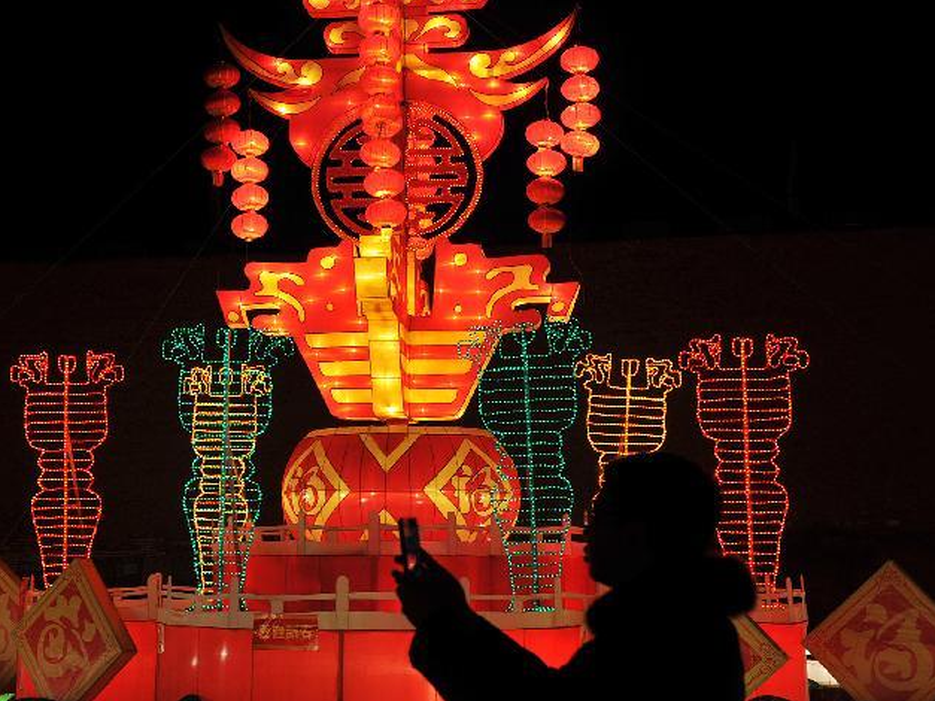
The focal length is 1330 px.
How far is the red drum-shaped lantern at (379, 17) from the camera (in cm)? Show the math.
Edge pixels: (357, 18), (400, 18)
True size ≈ 33.4 cm
Apparent size = 400 - 357 = 43 px
Depth = focal length * true size / apparent size = 1330 * 33.4 / 43 = 1033.1 cm
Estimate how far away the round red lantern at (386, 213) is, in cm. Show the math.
Edge pixels: (364, 213), (407, 213)
True size ≈ 32.0 cm
Apparent size = 407 - 364 = 43 px
Depth = focal length * true size / apparent size = 1330 * 32.0 / 43 = 989.8 cm
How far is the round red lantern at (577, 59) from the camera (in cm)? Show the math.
Edge pixels: (559, 59), (600, 59)
True size ≈ 32.3 cm
Apparent size = 600 - 559 = 41 px
Depth = focal length * true size / apparent size = 1330 * 32.3 / 41 = 1047.8 cm
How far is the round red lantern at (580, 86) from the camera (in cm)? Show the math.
Edge pixels: (560, 88), (600, 88)
True size ≈ 32.1 cm
Apparent size = 600 - 560 = 40 px
Depth = focal length * true size / apparent size = 1330 * 32.1 / 40 = 1067.3 cm
